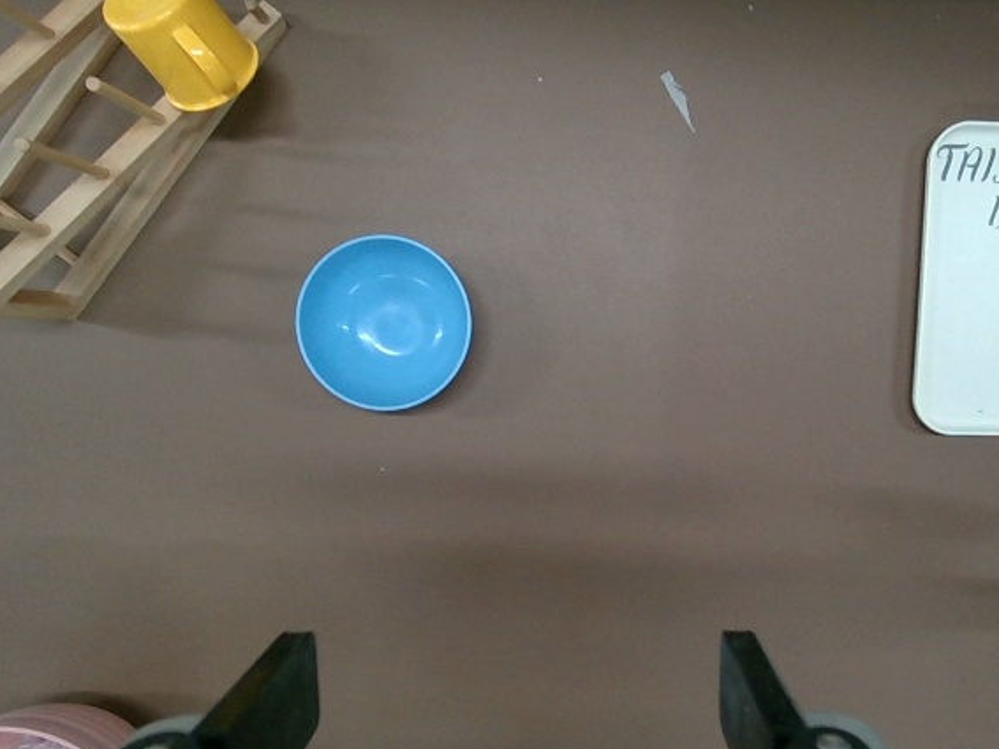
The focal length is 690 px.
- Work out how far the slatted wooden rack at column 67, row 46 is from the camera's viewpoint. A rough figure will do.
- 516 mm
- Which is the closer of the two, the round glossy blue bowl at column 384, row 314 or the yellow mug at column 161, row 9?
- the yellow mug
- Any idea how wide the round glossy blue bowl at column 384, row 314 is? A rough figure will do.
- 135 mm
